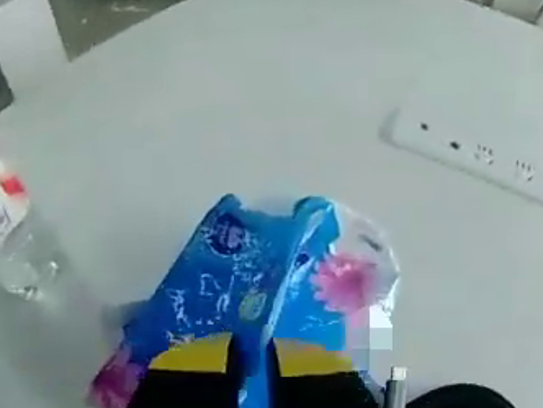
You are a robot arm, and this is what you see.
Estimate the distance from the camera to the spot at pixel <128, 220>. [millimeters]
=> 230
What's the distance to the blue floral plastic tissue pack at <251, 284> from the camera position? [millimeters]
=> 128
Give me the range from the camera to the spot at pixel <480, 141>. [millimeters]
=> 272
